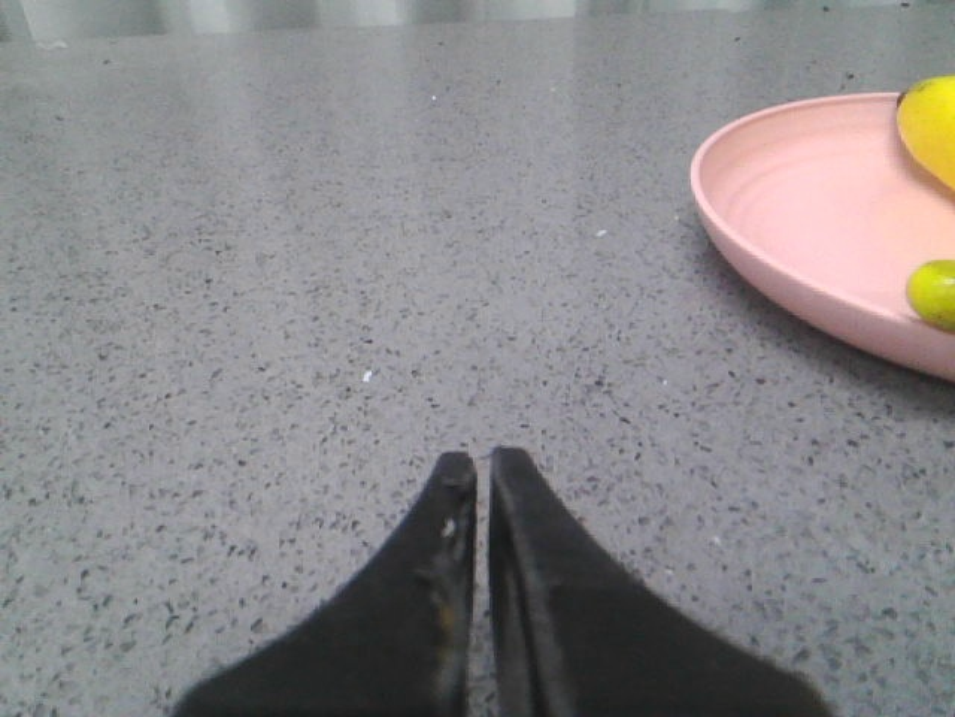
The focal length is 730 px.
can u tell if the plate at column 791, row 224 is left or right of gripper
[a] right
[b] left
a
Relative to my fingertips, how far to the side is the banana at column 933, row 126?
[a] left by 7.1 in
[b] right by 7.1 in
b
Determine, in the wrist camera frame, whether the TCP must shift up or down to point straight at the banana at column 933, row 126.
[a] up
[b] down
a
